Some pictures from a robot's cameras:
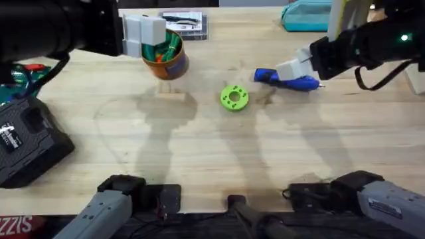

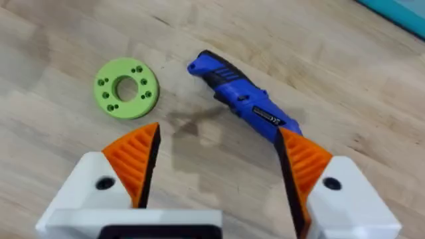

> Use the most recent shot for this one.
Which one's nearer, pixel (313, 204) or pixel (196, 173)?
pixel (313, 204)
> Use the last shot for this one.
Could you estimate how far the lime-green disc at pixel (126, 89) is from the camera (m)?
roughly 0.329 meters
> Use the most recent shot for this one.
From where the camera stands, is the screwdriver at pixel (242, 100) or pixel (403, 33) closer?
the screwdriver at pixel (242, 100)
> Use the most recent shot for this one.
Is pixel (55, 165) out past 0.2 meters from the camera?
yep
